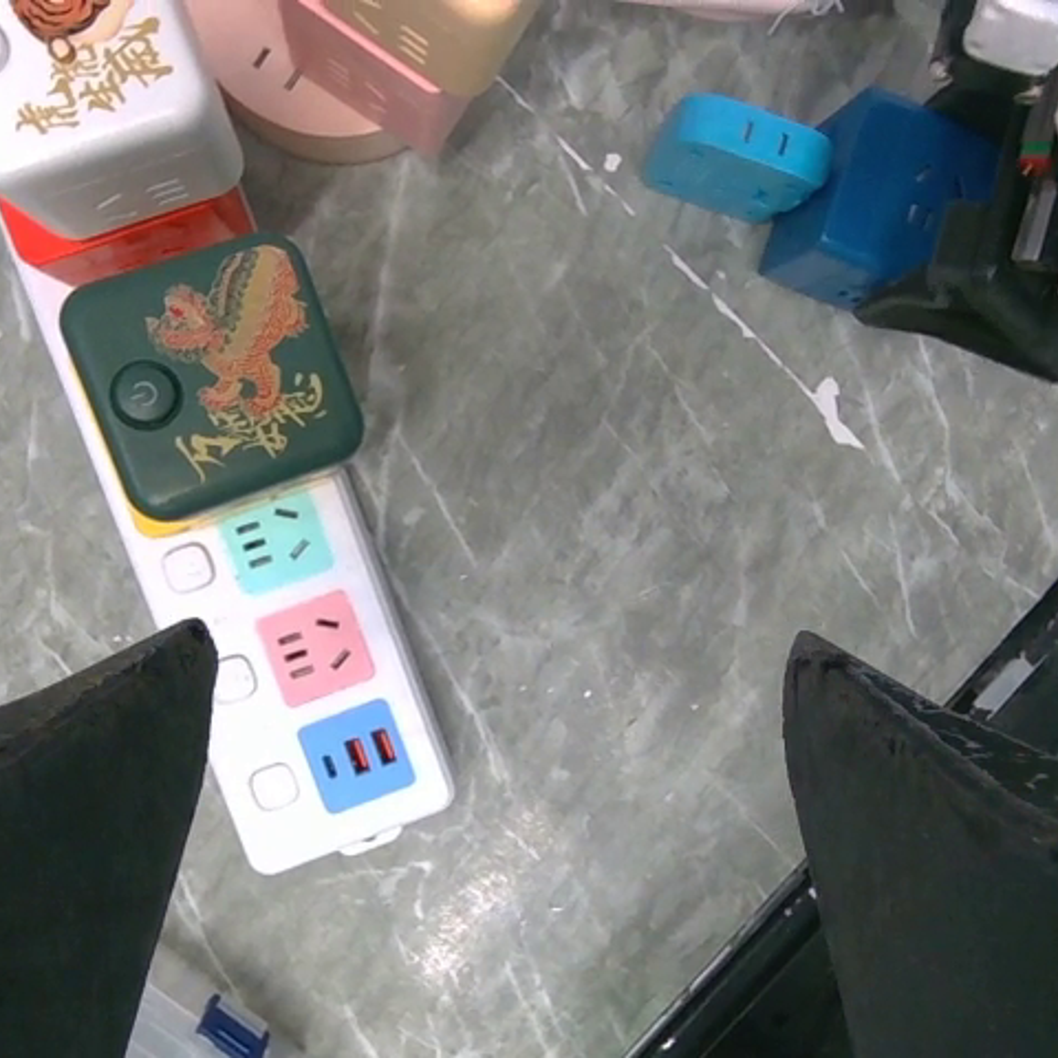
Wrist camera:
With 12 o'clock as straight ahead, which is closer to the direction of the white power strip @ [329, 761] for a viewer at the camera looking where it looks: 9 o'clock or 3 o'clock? 9 o'clock
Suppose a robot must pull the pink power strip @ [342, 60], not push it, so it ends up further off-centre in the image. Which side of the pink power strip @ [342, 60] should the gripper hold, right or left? left
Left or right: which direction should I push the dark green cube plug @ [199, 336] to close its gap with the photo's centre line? right
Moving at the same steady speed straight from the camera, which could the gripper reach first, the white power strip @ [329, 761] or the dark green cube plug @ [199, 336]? the dark green cube plug
